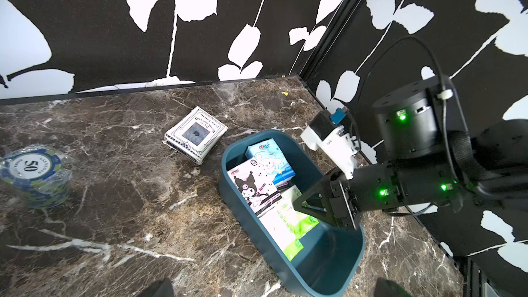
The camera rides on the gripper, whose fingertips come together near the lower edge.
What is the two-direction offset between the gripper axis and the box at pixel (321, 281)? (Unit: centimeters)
right by 6.8 centimeters and down by 18.9 centimeters
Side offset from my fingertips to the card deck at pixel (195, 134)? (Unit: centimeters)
left by 13.5 centimeters
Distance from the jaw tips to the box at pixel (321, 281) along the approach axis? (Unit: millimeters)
146 millimeters
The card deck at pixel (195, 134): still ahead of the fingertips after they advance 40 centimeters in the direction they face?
no
